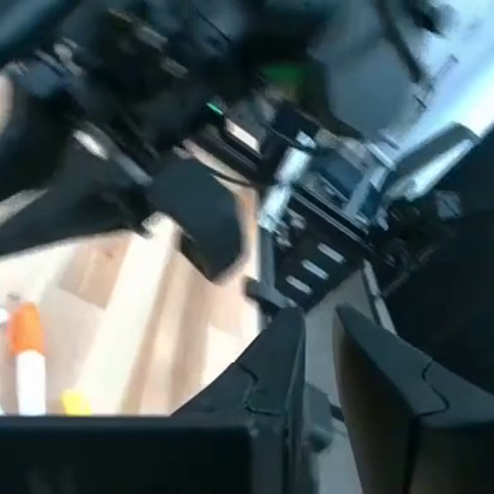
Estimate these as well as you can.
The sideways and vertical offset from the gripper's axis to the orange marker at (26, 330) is 165 millimeters left and 81 millimeters down.
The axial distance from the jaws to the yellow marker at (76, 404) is 115 millimeters.
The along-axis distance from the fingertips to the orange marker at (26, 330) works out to 138 millimeters.
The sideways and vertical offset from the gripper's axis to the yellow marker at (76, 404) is 130 millimeters left and 116 millimeters down.
